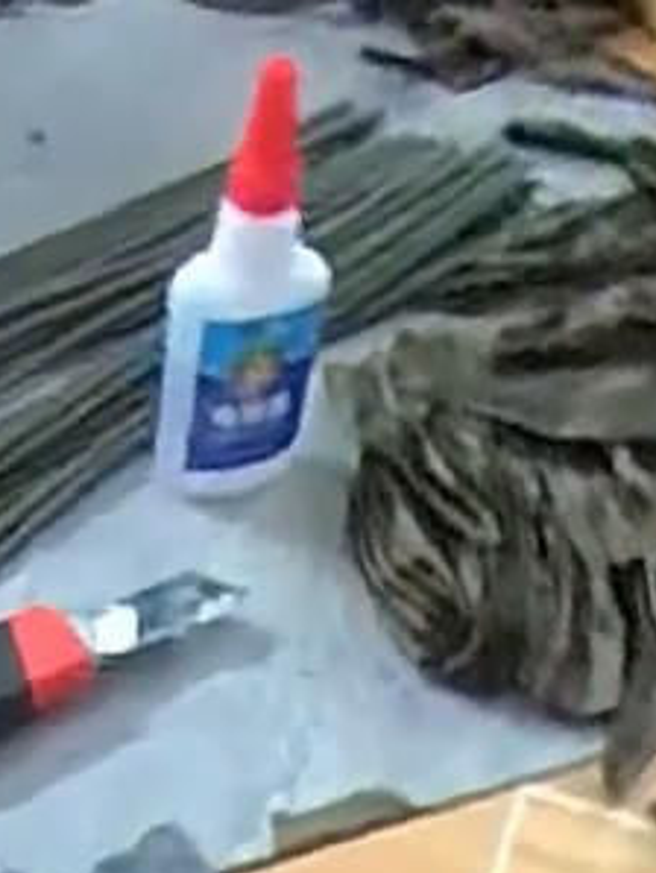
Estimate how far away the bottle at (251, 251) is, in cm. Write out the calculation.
Edges: (290, 58), (213, 497)
True span ~ 12.5 cm
Span in pixels = sqrt((290 - 213)**2 + (497 - 58)**2) = 446 px
Focal length ~ 1830 px
Distance = focal length * true span / span in pixels = 1830 * 12.5 / 446 = 51.3 cm
